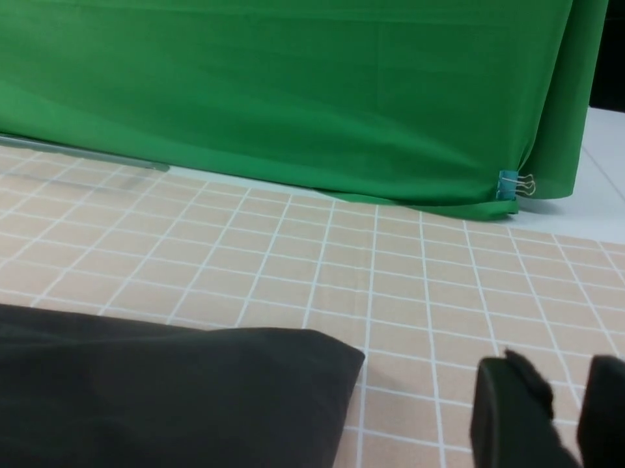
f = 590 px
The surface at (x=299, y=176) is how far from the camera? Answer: The camera is separated from the surface at (x=299, y=176) by 656 millimeters.
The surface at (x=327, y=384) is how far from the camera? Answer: The camera is separated from the surface at (x=327, y=384) by 362 millimeters.
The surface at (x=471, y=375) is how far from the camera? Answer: The camera is separated from the surface at (x=471, y=375) by 380 millimeters.
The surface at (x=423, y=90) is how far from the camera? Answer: The camera is separated from the surface at (x=423, y=90) by 591 millimeters.
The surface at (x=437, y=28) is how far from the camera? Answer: The camera is separated from the surface at (x=437, y=28) by 559 millimeters.
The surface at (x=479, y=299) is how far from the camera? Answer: The camera is separated from the surface at (x=479, y=299) by 460 millimeters.
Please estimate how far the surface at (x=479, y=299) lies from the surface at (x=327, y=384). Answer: In the real scene, the surface at (x=479, y=299) and the surface at (x=327, y=384) are separated by 162 millimeters, point to point.
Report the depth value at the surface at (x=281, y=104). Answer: From where the picture was taken, the surface at (x=281, y=104) is about 628 millimeters away.
